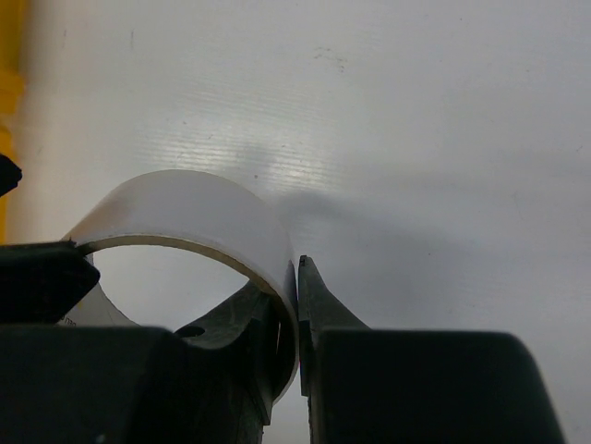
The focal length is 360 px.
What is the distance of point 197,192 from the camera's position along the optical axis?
0.399 ft

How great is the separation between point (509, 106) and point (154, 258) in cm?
32.4

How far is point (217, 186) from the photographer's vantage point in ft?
0.44

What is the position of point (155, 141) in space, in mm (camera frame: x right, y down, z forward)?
(-130, -68, 318)

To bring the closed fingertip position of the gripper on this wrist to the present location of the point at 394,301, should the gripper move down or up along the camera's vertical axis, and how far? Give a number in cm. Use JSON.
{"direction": "down", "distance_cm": 5.0}

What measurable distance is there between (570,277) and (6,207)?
1.647ft

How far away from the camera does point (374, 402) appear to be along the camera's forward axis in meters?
0.03

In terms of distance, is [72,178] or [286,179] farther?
[72,178]

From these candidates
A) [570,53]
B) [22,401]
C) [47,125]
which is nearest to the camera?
[22,401]

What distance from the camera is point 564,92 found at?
27.6 centimetres

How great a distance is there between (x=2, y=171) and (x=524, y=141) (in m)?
0.33

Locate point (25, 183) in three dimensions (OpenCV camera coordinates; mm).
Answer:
(-261, -34, 336)

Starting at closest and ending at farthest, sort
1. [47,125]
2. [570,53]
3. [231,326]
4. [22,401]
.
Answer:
[22,401] < [231,326] < [570,53] < [47,125]

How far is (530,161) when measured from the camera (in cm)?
28.3

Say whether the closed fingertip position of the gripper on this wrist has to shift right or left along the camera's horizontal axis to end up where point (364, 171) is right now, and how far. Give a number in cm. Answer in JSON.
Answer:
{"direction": "right", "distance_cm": 5.6}

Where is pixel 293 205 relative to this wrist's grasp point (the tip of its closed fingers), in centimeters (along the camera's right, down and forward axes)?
(-0.3, -3.1, 15.9)

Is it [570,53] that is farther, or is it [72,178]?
[72,178]

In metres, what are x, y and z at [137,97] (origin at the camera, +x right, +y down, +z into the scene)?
(-0.146, -0.107, 0.317)

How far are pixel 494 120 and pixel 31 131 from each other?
40.5 cm

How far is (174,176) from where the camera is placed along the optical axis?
0.13 metres

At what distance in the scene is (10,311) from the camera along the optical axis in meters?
0.08

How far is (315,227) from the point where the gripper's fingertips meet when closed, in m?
0.16

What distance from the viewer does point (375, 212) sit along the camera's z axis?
301 millimetres

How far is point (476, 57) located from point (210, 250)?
0.28 metres

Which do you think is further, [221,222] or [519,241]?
[519,241]

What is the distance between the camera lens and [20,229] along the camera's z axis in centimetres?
34.0

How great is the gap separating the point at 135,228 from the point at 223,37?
260 millimetres
